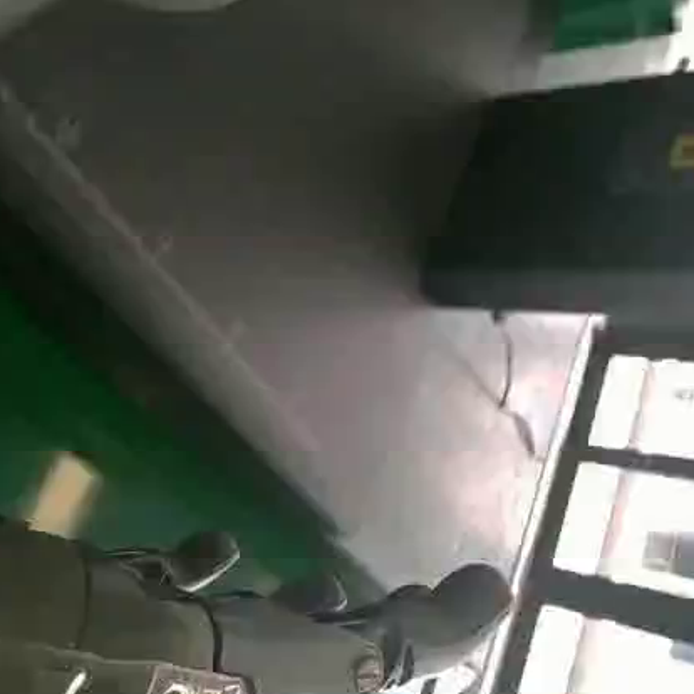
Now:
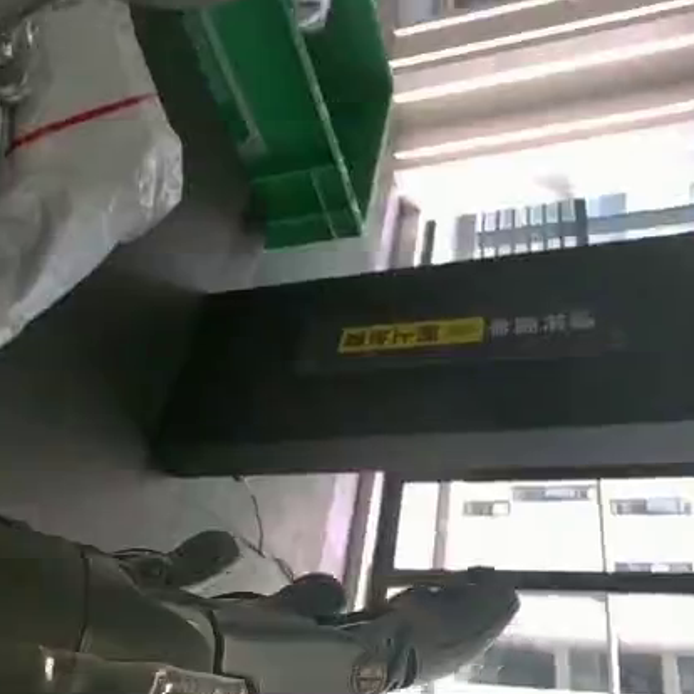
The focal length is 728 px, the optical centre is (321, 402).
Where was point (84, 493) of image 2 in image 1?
[359, 310]
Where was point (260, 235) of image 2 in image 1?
[548, 35]
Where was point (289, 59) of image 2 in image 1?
out of view
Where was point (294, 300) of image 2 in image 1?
[599, 112]
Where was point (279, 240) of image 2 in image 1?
[569, 41]
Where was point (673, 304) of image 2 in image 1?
out of view
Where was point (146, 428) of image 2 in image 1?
[419, 247]
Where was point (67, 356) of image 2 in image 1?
[357, 153]
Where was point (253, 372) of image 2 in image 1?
[546, 194]
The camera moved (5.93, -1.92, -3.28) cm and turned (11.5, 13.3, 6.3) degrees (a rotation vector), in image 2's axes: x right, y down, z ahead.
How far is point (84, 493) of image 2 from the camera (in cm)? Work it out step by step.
Same point in image 1: (359, 310)
Lens distortion: small
Corrected for the turn = (359, 310) rotated by (-11.5, -13.3, -6.3) degrees = (186, 463)
Parallax in x = 186 - 84 = 102 px
Pixels from centre = 186 - 321 = -135 px
Depth = (focal length · move right - pixels from centre · move ahead) / parallax = (728 · 5.93 - (-135) · (-3.28)) / 102 = (4317.04 - 442.8) / 102 = 3874.24 / 102 = 38.0 cm
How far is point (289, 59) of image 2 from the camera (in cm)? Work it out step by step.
Same point in image 1: out of view, so can't triangulate
Depth ≈ 52.1 cm
